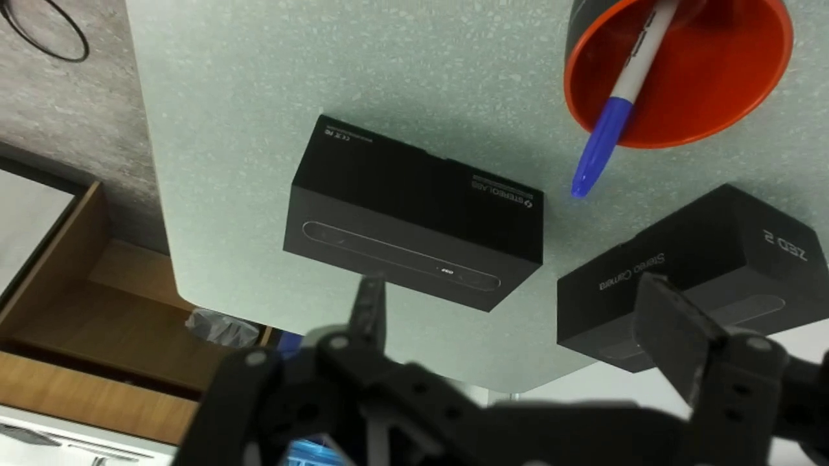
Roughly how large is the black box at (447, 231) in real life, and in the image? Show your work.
Real size ≈ 20.1 cm
Edge pixels: (293, 179), (541, 264)
Size in pixels = √((541 - 293)² + (264 - 179)²) = 262 px
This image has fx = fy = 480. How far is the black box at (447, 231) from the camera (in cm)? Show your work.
Depth = focal length × real size / size in pixels = 480 × 20.1 / 262 = 36.8 cm
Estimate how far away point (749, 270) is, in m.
0.331
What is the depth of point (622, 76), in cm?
23.3
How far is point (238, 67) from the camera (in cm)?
36.0
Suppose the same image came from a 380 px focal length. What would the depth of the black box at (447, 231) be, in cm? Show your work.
Depth = focal length × real size / size in pixels = 380 × 20.1 / 262 = 29.2 cm
